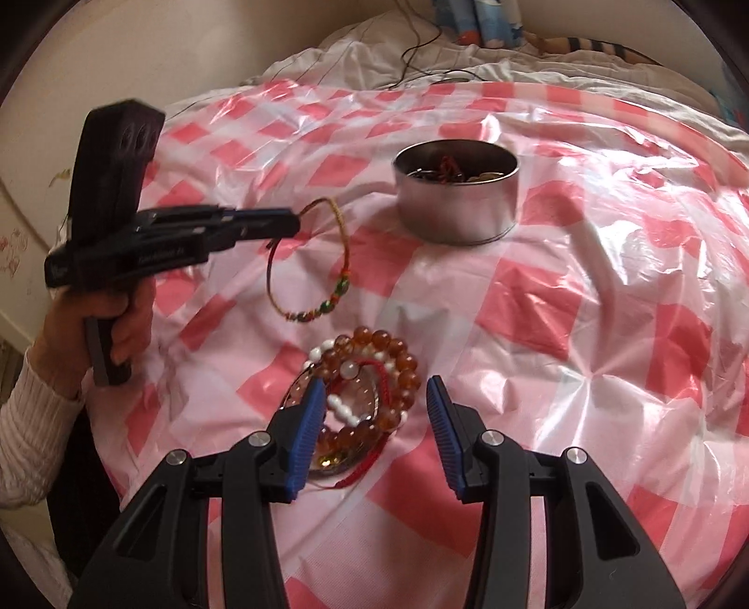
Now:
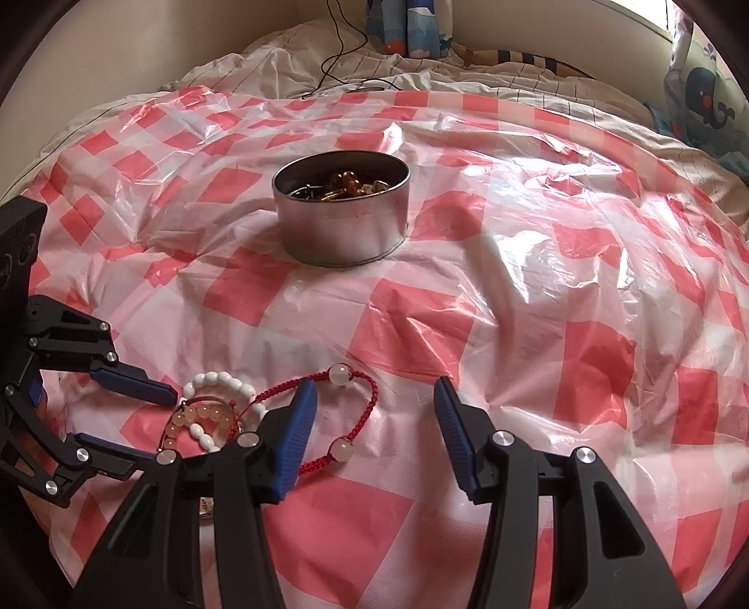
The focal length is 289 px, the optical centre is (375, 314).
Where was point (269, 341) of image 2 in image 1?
[403, 309]
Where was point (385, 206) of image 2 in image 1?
[499, 192]
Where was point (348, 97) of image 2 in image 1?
[436, 89]
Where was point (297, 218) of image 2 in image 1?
[421, 199]
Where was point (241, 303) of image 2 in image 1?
[370, 276]
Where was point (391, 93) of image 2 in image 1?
[477, 84]
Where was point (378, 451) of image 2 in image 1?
[502, 408]
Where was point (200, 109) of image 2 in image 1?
[289, 101]
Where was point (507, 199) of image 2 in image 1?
[601, 190]
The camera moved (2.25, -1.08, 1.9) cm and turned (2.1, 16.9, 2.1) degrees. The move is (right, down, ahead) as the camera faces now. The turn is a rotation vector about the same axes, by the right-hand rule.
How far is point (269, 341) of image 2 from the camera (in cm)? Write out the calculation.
In image 1: (403, 309)
Lens distortion: small
Corrected for the turn = (403, 309) rotated by (-2.1, -16.9, -2.1) degrees = (317, 320)
Disparity in x = 317 - 269 = 48 px
Pixels from centre = 317 - 375 = -58 px
Depth = (focal length * move right - pixels from centre * move ahead) / disparity = (289 * 2.25 - (-58) * 1.9) / 48 = (650.25 - (-110.2)) / 48 = 760.45 / 48 = 15.8 cm
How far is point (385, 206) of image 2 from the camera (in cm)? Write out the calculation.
In image 1: (499, 192)
Lens distortion: too large to triangulate
Estimated depth: about 16.6 cm
